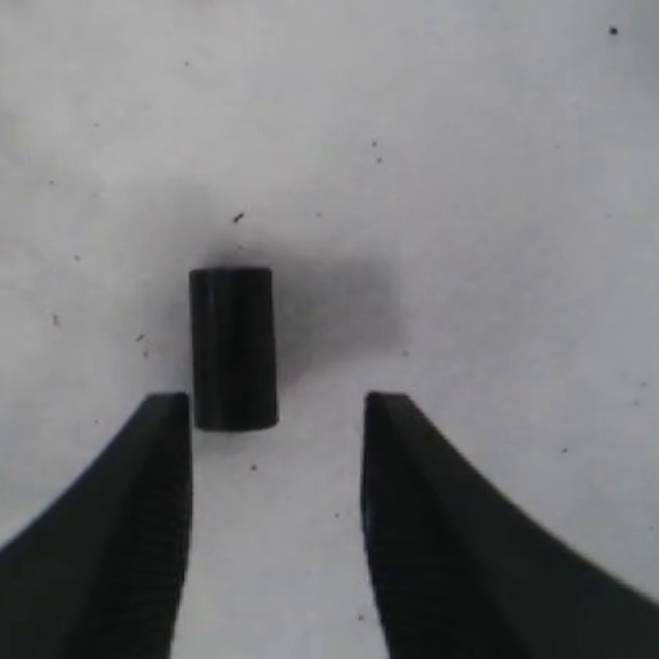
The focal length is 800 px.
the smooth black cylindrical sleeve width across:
17 mm.
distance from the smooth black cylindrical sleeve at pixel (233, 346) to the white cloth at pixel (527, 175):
85 mm.
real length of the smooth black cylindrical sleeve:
33 mm.
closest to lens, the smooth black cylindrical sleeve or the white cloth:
The smooth black cylindrical sleeve.
